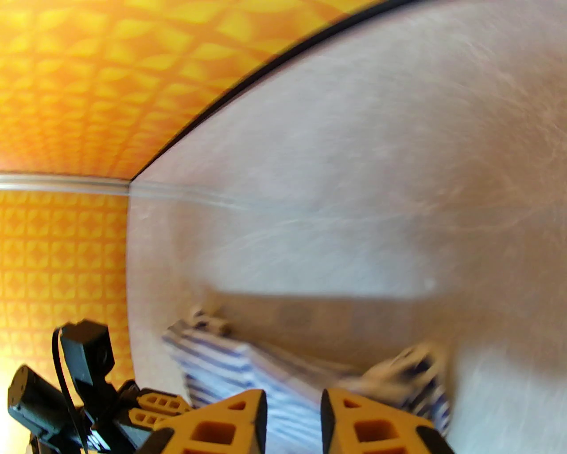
Query: Work out how far the spot at x=353, y=256 is from the camera's viewpoint. Measure in centimetres.
Result: approx. 13.9 centimetres
Query: Less than 110 centimetres between the lens and the spot at x=48, y=230? Reply YES or NO.
Result: YES
Query: What's the z-distance of the spot at x=471, y=246 from the camera? Measure in centimetres.
Result: approx. 9.6 centimetres
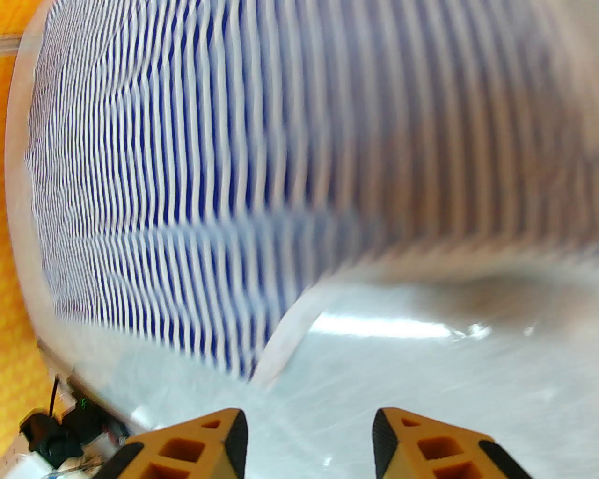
Query: Work out how far the spot at x=361, y=83 is from the camera's viewpoint. Measure in centimetres.
Result: approx. 10.4 centimetres
Query: Less than 6 centimetres between the lens and the spot at x=379, y=283? Reply YES or NO.
Result: NO
Query: What's the z-distance of the spot at x=136, y=279 from the camera? Measure in centimetres.
Result: approx. 19.2 centimetres
